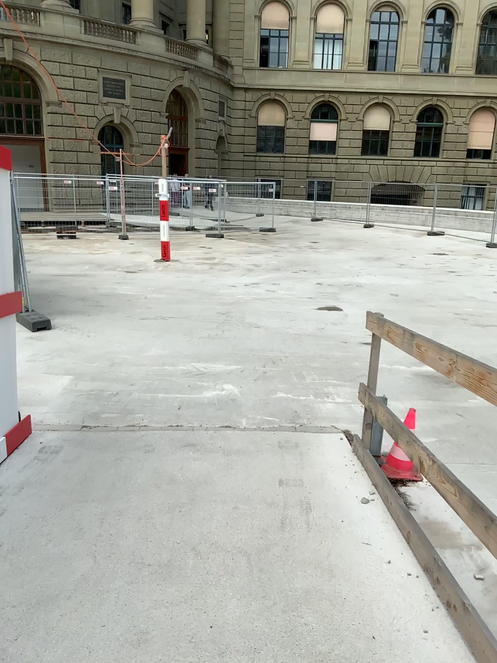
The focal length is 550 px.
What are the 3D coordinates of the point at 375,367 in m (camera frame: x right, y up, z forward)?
(0.85, -0.26, 3.72)

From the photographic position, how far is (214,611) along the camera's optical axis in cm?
228

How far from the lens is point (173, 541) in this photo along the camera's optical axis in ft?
9.16

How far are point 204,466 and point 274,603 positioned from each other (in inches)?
57.3

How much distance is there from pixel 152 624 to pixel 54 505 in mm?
1210

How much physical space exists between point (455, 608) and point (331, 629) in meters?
0.50

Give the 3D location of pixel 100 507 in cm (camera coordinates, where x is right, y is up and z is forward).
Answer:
(-84, -101, 312)

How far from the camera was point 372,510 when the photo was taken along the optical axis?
316 cm

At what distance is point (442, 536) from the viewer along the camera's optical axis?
3330 millimetres

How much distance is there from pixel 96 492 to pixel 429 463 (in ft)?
6.39

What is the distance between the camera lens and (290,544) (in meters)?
2.80

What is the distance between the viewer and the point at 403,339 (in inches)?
118

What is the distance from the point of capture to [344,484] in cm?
349

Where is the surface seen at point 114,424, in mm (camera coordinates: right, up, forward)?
(-1095, -768, 4453)

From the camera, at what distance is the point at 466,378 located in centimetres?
235

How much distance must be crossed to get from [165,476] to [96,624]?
1376 millimetres

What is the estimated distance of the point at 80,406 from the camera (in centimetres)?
483
